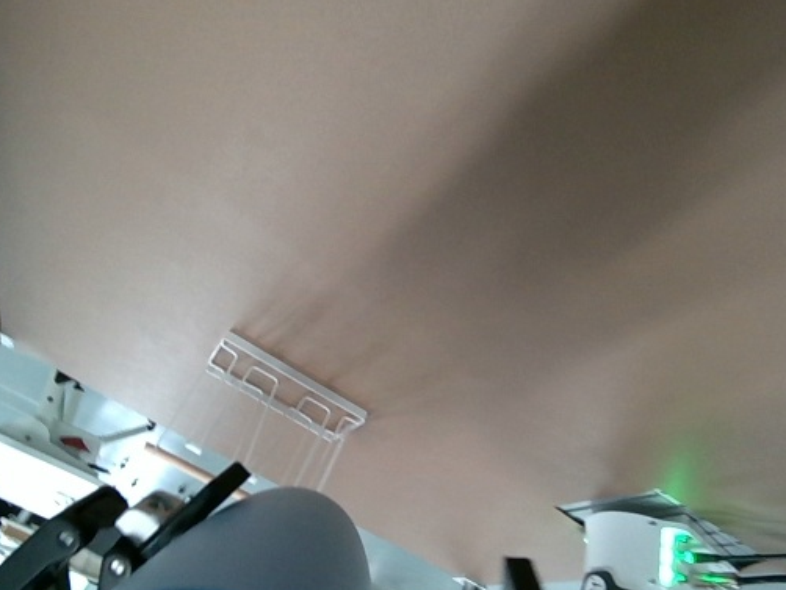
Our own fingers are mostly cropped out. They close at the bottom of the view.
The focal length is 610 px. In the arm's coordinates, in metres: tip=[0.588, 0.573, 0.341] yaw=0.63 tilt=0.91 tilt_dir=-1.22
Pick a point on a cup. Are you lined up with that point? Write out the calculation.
Cup: at (266, 572)
Going straight down, the gripper lands at: (378, 582)
Offset right in the image ≈ -0.025 m
Offset up in the image ≈ 0.017 m
Image right, in the arm's axes = (cos(yaw), sin(yaw)) = (cos(0.63), sin(0.63)) = (0.808, 0.589)
Image up, in the arm's axes = (-sin(yaw), cos(yaw)) = (-0.589, 0.808)
Move = offset right * image right + offset up * image up = -0.025 * (0.808, 0.589) + 0.017 * (-0.589, 0.808) = (-0.030, -0.001) m
Target = tip + move = (0.588, 0.573) + (-0.030, -0.001) = (0.558, 0.572) m
Length of the move = sqrt((-0.030)^2 + (-0.001)^2) = 0.030 m
Lined up (within 0.02 m)? 0.030 >= 0.02, so no
